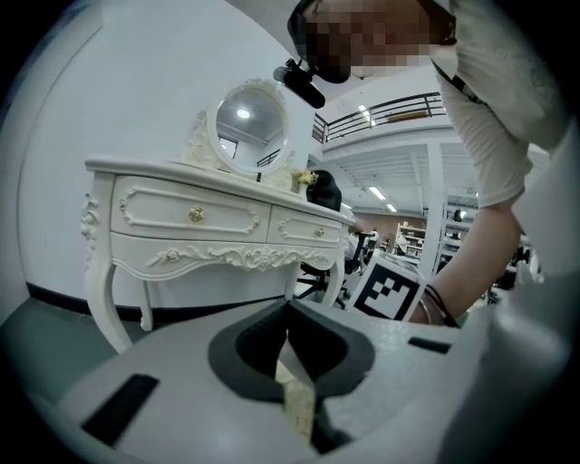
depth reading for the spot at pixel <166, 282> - 0.554 m.
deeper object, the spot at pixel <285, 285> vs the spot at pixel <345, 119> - The spot at pixel <345, 119>.
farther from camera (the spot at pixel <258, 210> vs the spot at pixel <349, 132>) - The spot at pixel <349, 132>.
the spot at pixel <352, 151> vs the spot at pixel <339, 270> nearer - The spot at pixel <339, 270>.
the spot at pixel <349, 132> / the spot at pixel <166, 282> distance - 4.306 m.
